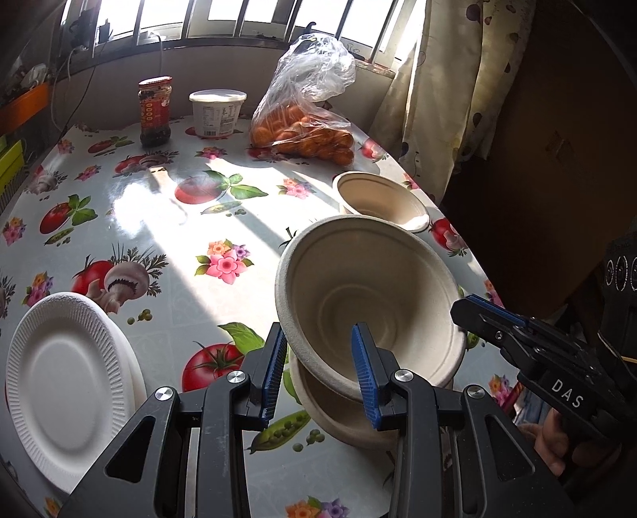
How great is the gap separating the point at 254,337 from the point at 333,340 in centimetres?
7.2

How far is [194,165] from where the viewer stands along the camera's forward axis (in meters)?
0.334

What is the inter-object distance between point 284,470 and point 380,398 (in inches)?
5.01

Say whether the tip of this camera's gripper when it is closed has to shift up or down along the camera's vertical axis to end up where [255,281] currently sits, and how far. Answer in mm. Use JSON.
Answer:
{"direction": "up", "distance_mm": 22}

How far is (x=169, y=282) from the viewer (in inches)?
7.99

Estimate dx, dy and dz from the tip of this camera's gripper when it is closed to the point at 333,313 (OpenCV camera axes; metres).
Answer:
(0.012, -0.001, 0.045)

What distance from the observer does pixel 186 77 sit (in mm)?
421

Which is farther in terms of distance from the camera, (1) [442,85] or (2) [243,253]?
(1) [442,85]

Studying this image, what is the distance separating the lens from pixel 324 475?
0.438 ft

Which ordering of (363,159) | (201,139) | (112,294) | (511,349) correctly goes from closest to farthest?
(511,349) → (112,294) → (201,139) → (363,159)

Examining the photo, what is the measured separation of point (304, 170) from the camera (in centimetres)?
39.5

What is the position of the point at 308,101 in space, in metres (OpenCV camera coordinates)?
(-0.016, -0.318, 0.391)

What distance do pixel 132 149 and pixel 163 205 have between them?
237mm

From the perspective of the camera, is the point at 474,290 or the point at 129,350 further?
the point at 474,290

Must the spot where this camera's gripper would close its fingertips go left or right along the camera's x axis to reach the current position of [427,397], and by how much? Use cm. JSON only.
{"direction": "right", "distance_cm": 3.6}

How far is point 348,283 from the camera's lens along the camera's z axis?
18.5cm

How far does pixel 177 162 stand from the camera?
331 mm

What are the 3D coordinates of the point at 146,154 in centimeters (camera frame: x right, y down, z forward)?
(-31.0, -20.5, 33.0)

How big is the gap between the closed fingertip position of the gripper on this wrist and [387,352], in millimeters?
45

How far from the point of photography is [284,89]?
357 mm

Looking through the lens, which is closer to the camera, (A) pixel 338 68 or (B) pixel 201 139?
(A) pixel 338 68

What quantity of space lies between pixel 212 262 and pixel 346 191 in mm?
197

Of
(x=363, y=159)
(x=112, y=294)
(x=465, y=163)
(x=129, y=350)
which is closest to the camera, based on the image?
(x=129, y=350)

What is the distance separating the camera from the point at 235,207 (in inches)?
11.53

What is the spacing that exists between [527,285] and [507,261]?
0.137 m

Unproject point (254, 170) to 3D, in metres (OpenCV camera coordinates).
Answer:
(-0.098, -0.154, 0.358)

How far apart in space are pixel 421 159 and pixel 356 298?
0.532 m
